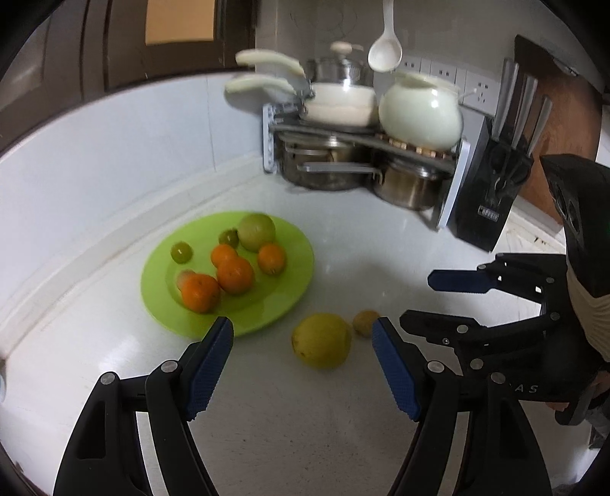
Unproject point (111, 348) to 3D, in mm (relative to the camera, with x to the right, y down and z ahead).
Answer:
(-217, 103, 185)

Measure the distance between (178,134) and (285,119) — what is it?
229 millimetres

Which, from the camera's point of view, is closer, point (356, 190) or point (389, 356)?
point (389, 356)

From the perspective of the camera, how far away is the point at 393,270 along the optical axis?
0.30 m

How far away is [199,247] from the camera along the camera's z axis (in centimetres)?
31.3

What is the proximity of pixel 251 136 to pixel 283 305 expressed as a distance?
41.0 cm

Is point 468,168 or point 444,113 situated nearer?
point 444,113

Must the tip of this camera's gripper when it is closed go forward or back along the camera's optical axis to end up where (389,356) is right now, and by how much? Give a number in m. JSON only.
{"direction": "back", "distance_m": 0.042}

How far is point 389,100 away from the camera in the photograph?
300 millimetres

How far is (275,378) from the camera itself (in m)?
0.19

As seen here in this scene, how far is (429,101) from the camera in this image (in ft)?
0.84

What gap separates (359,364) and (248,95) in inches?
20.38

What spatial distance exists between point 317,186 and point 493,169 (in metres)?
0.34

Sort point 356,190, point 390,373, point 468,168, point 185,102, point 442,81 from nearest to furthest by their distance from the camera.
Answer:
point 390,373
point 442,81
point 185,102
point 468,168
point 356,190

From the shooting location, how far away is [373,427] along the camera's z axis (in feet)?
0.50

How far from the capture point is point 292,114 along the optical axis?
46.8cm

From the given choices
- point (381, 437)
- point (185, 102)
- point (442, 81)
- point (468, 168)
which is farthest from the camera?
point (468, 168)

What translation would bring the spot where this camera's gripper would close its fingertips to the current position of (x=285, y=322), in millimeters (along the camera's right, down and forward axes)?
(-17, 31, 105)

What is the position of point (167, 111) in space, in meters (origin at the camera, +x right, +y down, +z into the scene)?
(-0.225, -0.245, 0.285)

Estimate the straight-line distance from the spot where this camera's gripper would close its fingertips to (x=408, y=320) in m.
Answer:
0.07

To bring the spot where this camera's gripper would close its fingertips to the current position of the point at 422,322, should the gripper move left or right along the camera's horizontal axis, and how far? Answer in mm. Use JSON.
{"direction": "right", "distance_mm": 77}

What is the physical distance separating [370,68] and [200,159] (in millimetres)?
385

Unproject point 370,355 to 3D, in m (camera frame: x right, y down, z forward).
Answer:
(0.066, 0.094, 0.207)

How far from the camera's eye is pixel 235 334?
202mm

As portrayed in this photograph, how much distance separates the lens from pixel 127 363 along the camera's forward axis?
0.18 m

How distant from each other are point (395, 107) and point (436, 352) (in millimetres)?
354
